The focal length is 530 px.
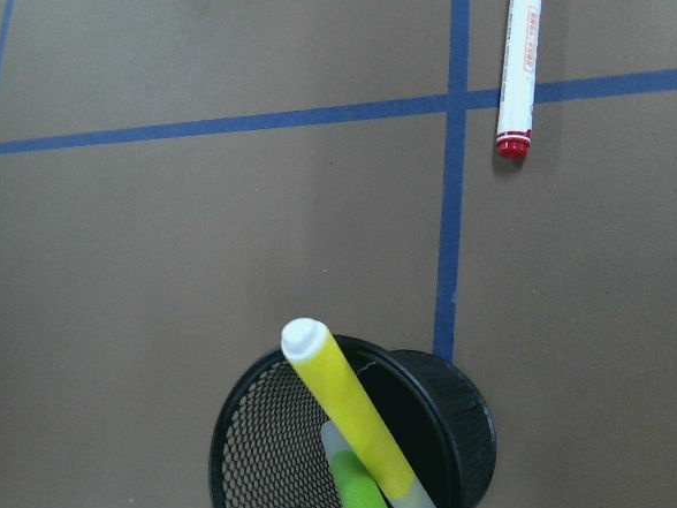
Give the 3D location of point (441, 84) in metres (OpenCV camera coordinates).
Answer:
(0.055, -0.091, 0.286)

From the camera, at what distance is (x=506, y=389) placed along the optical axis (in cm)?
24.7

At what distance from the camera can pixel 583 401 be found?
234 mm

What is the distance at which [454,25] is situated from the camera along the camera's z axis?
0.289 metres

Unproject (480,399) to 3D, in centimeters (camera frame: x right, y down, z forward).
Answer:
(6.6, 6.7, 24.9)

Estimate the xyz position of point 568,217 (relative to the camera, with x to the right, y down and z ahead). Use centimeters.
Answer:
(10.7, -1.7, 24.9)

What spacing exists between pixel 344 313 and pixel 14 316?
0.873 ft

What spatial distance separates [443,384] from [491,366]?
0.102 ft

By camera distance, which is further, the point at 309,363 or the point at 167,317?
the point at 167,317

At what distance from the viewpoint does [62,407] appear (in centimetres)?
35.5

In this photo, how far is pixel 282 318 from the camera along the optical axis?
0.984 feet

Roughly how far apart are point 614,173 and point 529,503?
0.153 meters

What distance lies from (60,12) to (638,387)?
1.587 feet

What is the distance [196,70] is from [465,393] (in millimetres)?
270

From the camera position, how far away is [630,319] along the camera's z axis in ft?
0.762

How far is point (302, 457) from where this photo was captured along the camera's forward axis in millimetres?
240

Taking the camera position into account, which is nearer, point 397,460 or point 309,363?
point 309,363

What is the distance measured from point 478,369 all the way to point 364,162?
12.5 centimetres

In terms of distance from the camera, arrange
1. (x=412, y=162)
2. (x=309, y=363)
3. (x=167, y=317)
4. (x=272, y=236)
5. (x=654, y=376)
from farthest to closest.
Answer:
(x=167, y=317)
(x=272, y=236)
(x=412, y=162)
(x=654, y=376)
(x=309, y=363)

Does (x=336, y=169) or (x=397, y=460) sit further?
(x=336, y=169)

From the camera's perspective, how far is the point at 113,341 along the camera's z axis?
347mm

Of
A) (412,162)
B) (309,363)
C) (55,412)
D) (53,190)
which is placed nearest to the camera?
(309,363)

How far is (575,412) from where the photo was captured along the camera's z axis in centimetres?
23.5
